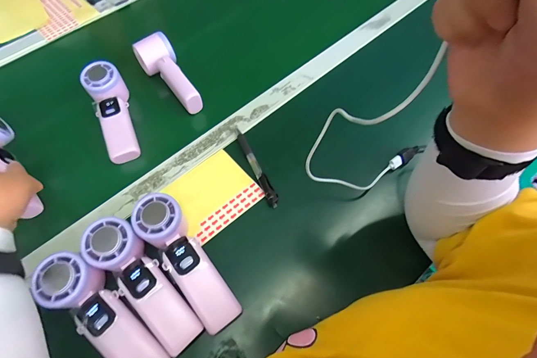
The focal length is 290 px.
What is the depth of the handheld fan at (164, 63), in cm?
47.3
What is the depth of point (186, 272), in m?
0.316
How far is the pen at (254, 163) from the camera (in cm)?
41.3
